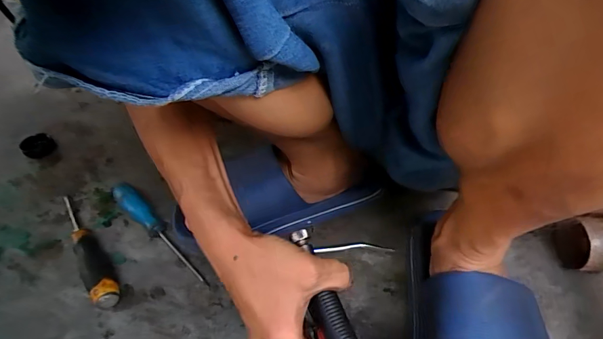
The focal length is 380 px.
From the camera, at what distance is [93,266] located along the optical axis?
0.429 m

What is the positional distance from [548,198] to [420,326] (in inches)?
8.25

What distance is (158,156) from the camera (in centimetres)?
34.4

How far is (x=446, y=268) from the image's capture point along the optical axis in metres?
0.348

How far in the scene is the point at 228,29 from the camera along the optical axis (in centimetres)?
17.9

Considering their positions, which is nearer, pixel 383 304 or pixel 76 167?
pixel 383 304

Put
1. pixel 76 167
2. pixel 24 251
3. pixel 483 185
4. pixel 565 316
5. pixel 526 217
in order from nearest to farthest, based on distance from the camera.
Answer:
pixel 526 217
pixel 483 185
pixel 565 316
pixel 24 251
pixel 76 167

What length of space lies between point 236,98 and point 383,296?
305 millimetres

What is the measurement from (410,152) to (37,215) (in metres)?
0.476

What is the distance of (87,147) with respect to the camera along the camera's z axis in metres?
0.587

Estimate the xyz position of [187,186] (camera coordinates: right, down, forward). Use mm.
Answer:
(-97, 14, 324)

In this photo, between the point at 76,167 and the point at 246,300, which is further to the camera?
the point at 76,167

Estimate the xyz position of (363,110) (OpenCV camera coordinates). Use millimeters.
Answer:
(51, -49, 316)

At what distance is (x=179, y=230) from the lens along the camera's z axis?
461mm

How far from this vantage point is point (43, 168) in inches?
22.34

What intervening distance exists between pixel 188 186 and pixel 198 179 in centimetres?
1.1

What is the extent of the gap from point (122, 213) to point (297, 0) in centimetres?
42.8

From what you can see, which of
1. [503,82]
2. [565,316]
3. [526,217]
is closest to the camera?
[503,82]

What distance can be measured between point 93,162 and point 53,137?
0.095 meters

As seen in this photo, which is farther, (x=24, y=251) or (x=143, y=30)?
(x=24, y=251)

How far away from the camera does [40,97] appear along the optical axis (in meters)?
0.694

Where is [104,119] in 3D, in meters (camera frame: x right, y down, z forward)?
(-0.345, -0.087, 0.667)

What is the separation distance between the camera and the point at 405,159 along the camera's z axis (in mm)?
335
